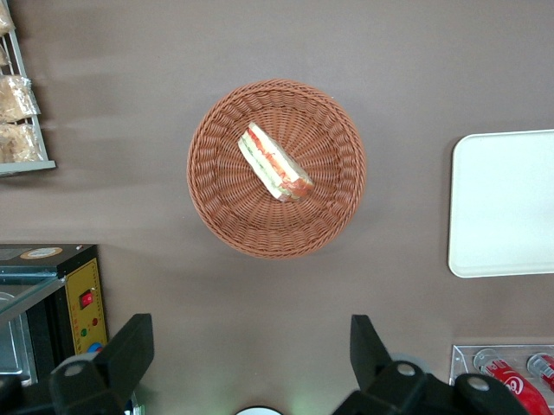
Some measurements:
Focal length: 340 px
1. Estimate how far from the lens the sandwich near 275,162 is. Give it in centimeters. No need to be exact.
50 centimeters
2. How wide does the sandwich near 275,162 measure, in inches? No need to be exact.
2 inches
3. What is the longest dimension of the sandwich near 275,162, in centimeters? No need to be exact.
14 centimeters
